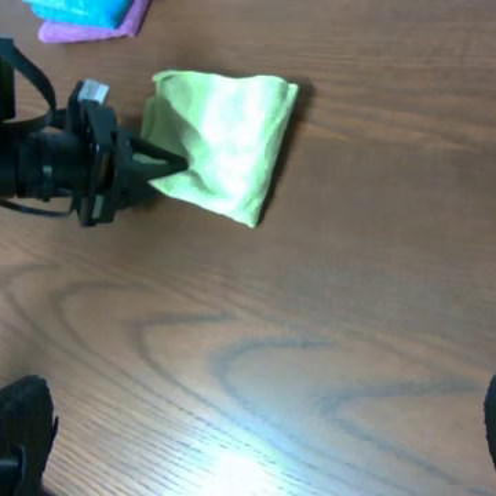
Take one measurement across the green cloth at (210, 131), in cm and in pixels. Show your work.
Actual size ≈ 12.0 cm
Endpoints: (190, 201), (227, 77)
Size in the image = sqrt((227 - 190)^2 + (201 - 77)^2) = 129 px
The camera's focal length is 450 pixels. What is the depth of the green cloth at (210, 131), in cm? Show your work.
Distance from the camera = focal length * actual size / size in the image = 450 * 12.0 / 129 = 41.9 cm
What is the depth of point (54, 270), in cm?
48.5
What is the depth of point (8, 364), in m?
0.470
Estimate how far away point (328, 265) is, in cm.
37.1
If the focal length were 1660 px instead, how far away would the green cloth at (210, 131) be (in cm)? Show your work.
Distance from the camera = focal length * actual size / size in the image = 1660 * 12.0 / 129 = 154.4 cm
